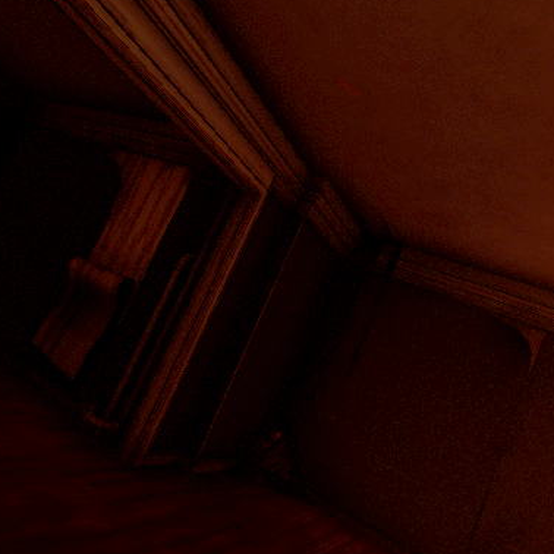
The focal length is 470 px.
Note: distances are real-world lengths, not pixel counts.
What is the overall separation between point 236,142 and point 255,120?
0.98ft

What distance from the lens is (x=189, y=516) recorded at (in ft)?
14.3

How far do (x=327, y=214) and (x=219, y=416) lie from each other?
2.89m

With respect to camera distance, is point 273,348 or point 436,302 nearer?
point 273,348

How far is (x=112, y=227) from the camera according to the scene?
6.21 metres

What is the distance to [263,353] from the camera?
615 centimetres

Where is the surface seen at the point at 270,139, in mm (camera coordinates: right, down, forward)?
(-89, -1463, 4880)

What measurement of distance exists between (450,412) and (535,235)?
8.82 ft

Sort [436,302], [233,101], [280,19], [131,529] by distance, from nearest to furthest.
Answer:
[280,19] < [131,529] < [233,101] < [436,302]

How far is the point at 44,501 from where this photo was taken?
11.1 feet

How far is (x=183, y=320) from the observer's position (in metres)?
5.03

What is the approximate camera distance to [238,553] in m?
4.14

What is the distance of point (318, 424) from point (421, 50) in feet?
17.5

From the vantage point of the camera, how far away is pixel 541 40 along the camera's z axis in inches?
104

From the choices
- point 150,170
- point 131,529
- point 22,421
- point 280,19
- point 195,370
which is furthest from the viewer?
point 150,170

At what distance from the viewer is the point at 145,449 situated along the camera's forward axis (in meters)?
4.87

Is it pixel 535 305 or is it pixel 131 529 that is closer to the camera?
pixel 131 529

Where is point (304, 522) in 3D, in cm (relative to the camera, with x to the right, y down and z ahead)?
(28, 283, 571)

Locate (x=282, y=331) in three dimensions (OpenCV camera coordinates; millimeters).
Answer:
(36, 716, 6428)

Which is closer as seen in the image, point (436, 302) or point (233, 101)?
point (233, 101)

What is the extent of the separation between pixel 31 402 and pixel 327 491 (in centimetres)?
408

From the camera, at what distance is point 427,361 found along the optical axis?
267 inches

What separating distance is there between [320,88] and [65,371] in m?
4.22
